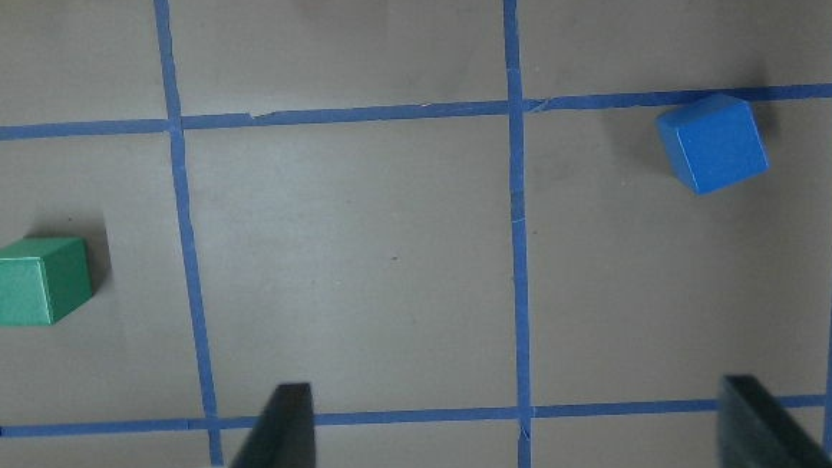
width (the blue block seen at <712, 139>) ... 0.06m
